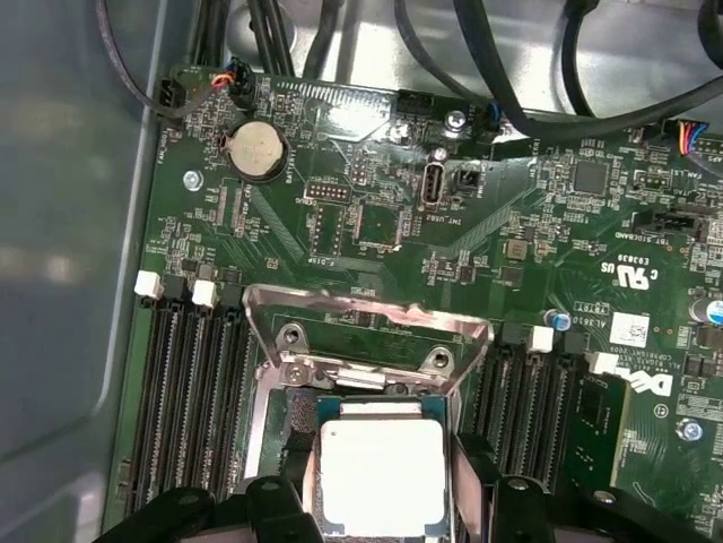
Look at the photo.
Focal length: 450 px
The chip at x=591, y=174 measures 1.2 centimetres across.
